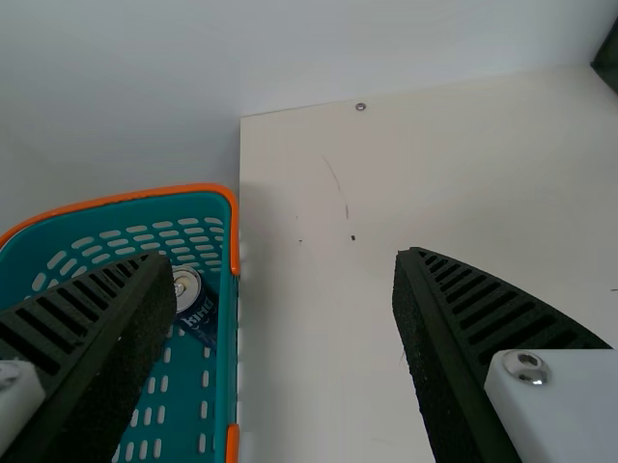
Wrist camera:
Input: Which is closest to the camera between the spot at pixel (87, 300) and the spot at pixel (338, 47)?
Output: The spot at pixel (87, 300) sits closer.
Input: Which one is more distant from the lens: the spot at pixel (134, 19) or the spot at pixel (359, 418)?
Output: The spot at pixel (134, 19) is the more distant one.
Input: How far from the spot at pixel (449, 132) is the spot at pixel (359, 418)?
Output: They're about 0.346 m apart.
